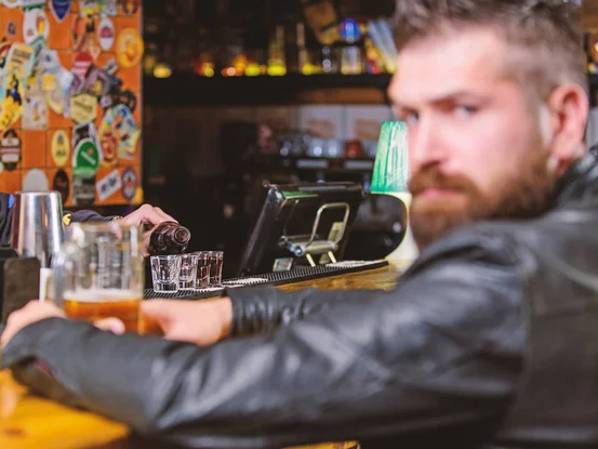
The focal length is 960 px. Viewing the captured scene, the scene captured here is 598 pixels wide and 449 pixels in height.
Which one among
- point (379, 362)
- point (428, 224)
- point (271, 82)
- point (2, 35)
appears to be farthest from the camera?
point (271, 82)

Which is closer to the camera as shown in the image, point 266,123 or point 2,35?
point 2,35

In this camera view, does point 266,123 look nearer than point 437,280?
No

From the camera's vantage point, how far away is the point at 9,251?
67.1 inches

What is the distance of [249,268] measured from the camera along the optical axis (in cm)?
291

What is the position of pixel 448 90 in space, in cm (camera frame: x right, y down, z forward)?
(18, -16, 114)

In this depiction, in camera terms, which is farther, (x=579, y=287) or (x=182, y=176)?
(x=182, y=176)

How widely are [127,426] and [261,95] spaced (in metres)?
6.08

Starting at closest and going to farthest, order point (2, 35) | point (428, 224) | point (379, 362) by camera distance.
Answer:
point (379, 362) < point (428, 224) < point (2, 35)

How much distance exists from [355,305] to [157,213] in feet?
5.53

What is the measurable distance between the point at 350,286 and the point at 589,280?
1.65 metres

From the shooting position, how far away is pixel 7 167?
4.13m

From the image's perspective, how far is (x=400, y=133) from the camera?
3.55m

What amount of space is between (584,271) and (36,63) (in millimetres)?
3614

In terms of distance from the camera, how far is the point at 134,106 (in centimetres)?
472

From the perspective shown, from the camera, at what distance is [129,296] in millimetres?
1368

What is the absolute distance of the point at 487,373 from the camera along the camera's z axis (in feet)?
3.21

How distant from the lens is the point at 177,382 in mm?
1028

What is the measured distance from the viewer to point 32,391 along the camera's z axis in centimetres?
131

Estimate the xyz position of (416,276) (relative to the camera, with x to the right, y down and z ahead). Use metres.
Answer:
(0.13, 0.06, 1.07)

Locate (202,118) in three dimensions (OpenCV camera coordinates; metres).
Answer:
(-0.74, -0.82, 7.43)

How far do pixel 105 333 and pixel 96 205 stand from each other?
3506 mm

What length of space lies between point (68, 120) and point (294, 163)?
92.5 inches
